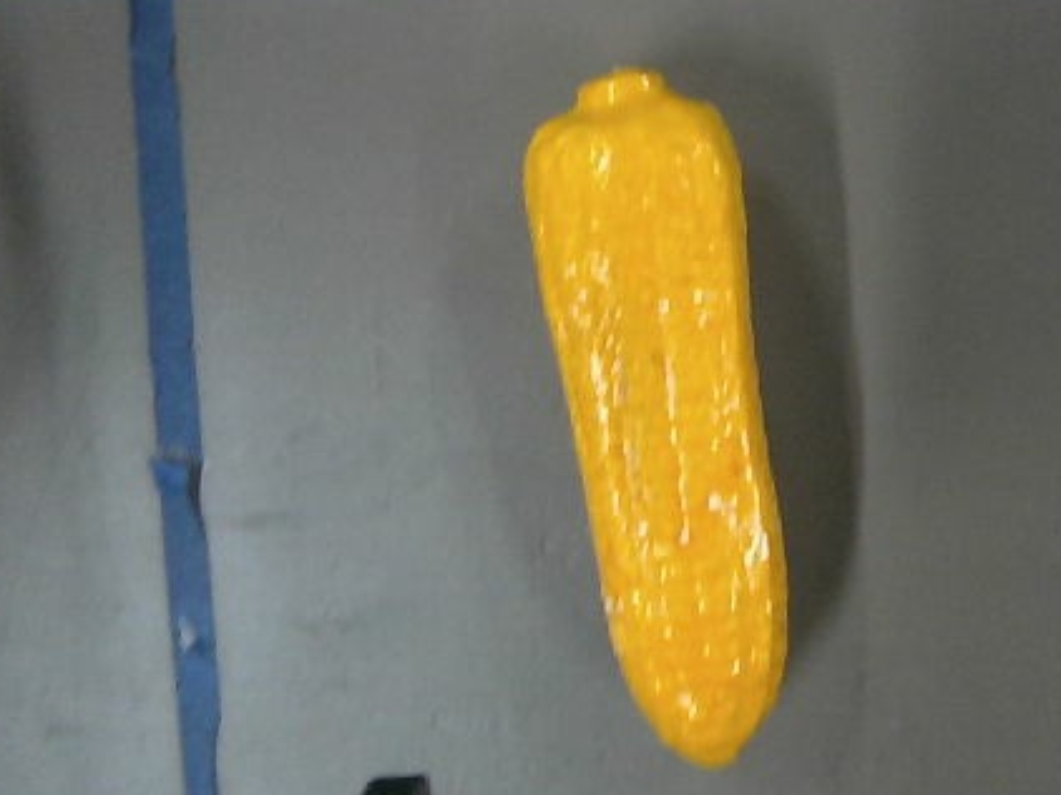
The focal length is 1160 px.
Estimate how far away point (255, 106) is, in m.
0.246
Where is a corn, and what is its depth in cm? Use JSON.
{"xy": [634, 200], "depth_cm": 20.9}
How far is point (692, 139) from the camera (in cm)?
20.6
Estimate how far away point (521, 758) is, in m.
0.267
